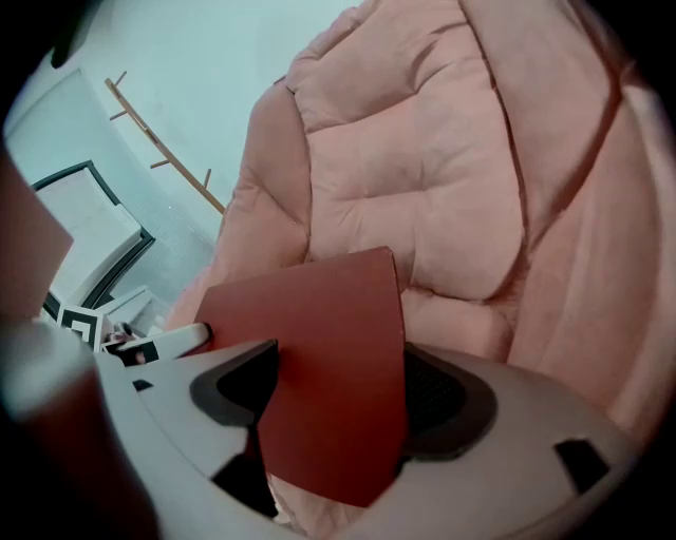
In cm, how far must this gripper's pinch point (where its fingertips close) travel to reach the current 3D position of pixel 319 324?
2.2

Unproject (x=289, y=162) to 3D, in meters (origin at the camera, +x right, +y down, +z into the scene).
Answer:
(-0.103, -0.216, 0.291)

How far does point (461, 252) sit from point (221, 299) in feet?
0.81

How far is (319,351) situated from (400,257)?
6.82 inches

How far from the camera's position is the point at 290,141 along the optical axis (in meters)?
0.28

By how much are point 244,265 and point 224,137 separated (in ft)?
2.12

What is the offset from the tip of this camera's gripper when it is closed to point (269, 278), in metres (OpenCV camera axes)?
(-0.049, -0.043, 0.014)

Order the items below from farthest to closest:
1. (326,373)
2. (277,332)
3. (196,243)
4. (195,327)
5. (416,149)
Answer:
(196,243), (416,149), (195,327), (277,332), (326,373)

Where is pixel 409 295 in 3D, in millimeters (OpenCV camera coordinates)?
(103, 44, 221)

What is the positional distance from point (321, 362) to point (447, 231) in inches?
6.79

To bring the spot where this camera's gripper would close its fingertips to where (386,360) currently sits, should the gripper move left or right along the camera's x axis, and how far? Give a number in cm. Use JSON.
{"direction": "right", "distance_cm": 3.0}

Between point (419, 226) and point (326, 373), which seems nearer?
point (326, 373)

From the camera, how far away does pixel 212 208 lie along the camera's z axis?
0.68 metres

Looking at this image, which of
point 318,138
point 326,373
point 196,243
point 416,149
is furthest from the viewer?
point 196,243

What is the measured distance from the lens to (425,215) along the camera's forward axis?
17.9 centimetres

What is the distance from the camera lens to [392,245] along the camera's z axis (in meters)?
0.22

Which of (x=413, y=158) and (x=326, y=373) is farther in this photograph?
(x=413, y=158)

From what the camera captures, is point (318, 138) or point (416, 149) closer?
point (416, 149)

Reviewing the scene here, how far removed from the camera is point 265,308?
110mm

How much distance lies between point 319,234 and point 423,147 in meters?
0.23

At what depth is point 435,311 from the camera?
179 millimetres

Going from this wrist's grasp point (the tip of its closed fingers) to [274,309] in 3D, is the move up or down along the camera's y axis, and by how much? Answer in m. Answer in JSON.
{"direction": "up", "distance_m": 0.022}

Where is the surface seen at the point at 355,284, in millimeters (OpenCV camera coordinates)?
(10, 11, 98)

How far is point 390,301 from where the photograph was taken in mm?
87

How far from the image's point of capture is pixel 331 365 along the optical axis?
79 mm

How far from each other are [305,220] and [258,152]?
0.618 feet

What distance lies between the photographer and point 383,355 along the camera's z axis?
0.07 metres
